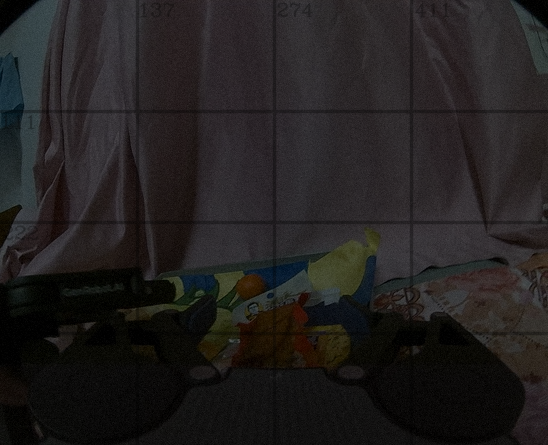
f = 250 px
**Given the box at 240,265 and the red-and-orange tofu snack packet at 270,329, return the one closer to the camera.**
red-and-orange tofu snack packet

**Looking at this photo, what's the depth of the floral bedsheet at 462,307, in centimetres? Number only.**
16.1

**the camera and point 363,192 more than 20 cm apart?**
Yes

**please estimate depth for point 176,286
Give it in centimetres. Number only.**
40.0

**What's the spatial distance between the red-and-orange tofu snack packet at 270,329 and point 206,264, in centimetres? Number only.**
32.1

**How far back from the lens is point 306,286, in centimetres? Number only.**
23.8

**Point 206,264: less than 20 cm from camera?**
No

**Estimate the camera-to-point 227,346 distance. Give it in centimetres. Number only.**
22.9

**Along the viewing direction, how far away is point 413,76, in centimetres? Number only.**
29.7

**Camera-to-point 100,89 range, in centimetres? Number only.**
37.3

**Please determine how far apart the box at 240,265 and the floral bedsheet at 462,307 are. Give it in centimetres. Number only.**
28.7

